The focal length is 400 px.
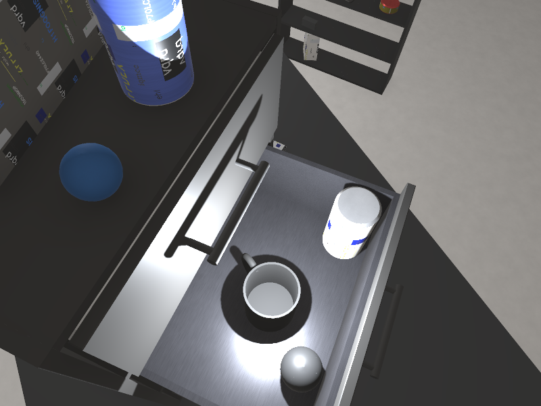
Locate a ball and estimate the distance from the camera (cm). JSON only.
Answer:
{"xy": [301, 369], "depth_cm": 50.8}

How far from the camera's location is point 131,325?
33.2cm

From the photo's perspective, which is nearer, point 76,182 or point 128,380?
point 76,182

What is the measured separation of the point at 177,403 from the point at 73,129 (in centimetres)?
52.5

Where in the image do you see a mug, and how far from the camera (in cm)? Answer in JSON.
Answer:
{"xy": [269, 294], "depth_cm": 60.7}

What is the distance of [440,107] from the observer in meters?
2.08

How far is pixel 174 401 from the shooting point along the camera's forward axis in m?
0.65

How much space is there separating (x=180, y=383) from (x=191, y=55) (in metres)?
0.42

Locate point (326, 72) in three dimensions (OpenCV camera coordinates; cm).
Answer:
(30.6, -70.6, 217.1)

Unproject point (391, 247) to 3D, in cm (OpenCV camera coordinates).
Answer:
(15.0, 5.5, 49.5)

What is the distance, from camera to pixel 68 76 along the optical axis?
1.165 feet

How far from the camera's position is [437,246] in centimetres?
86.1

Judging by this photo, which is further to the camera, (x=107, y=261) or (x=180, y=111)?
(x=180, y=111)

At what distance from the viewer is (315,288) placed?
61.8 cm

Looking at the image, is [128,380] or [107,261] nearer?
[107,261]

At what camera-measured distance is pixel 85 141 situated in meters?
0.34

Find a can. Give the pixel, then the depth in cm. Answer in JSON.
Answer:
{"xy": [351, 222], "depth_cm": 54.1}

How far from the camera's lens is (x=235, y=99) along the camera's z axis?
0.38 metres

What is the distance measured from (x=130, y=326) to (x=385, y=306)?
0.58m

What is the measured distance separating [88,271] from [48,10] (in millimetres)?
206
